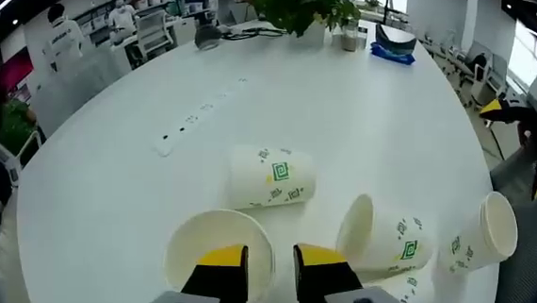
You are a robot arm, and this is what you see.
Please tell me how long the paper cup @ <268, 176> is. No need to be exact.

3 in

Where along the depth axis is the leafy potted plant @ <308, 3>, counting from the camera? No need to be exact.

19 in

From this photo, how wide is the paper cup @ <268, 176>? No need to be exact.

2 in

